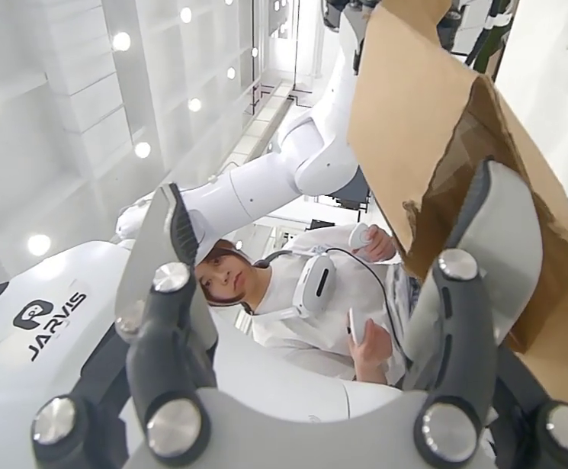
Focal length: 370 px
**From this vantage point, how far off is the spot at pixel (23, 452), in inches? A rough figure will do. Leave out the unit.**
13

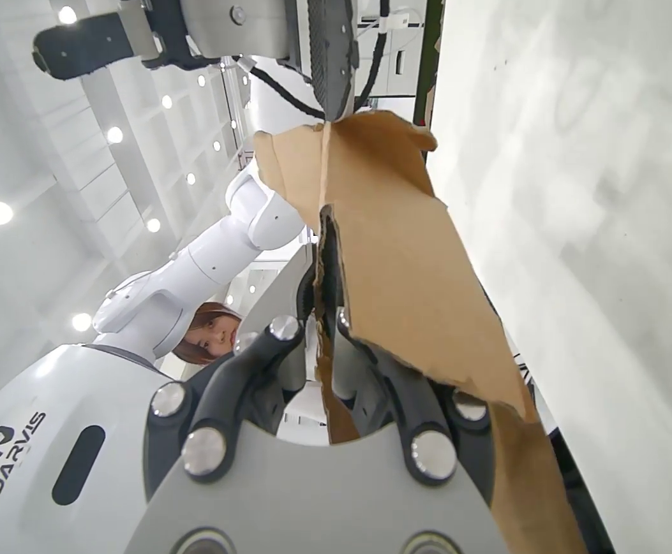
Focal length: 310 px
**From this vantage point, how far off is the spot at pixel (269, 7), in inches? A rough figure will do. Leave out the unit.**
5

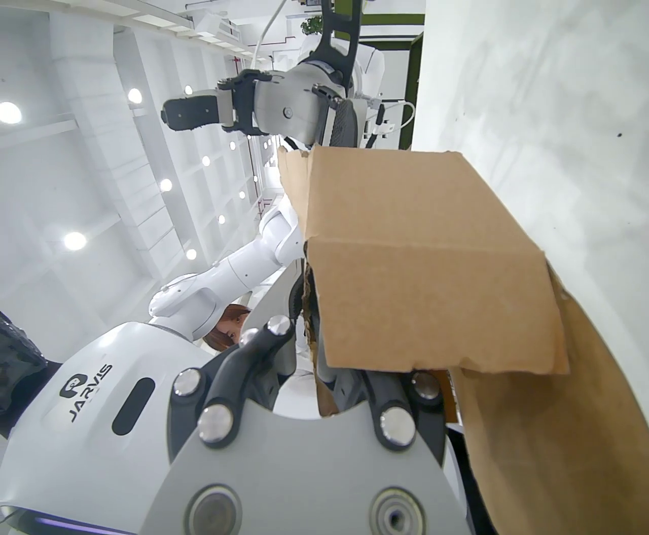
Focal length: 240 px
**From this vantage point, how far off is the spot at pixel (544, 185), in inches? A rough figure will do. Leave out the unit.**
8

